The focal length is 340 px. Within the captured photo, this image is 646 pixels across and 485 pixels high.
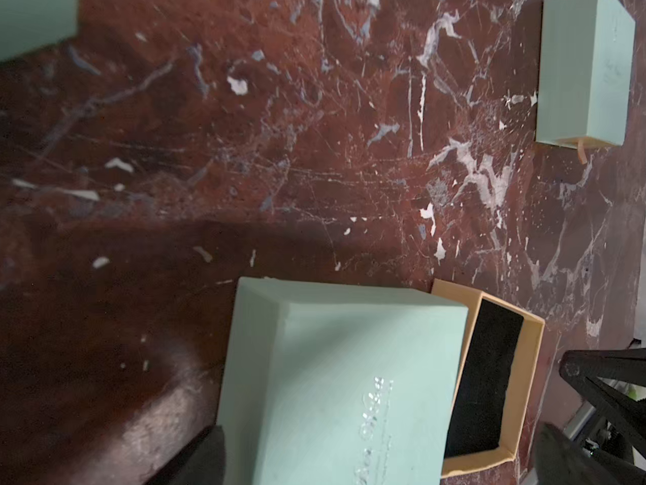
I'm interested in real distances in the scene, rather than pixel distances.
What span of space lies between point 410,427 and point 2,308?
0.421 ft

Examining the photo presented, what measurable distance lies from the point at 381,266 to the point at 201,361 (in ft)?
0.276

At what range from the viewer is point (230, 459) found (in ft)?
0.360

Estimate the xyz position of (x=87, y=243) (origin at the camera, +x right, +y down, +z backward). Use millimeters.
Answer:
(-62, 0, -104)

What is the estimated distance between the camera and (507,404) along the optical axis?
8.13 inches

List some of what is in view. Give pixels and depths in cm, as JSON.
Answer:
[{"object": "mint sleeve", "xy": [342, 410], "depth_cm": 11.2}]

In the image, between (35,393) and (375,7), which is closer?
(35,393)

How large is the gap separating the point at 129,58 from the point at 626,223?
1.809 feet

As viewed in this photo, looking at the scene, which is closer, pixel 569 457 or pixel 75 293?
pixel 569 457

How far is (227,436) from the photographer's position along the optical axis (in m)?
0.115

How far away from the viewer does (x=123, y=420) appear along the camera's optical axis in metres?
0.112

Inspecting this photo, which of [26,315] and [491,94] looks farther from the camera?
[491,94]

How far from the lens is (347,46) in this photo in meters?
0.141

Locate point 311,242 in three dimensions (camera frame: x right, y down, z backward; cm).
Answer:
(-0.4, 0.0, -14.1)

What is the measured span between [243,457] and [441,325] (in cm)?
8.3

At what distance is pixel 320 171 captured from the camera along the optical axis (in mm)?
140

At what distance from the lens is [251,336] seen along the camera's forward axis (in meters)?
0.109

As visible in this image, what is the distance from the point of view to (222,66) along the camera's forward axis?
0.385ft
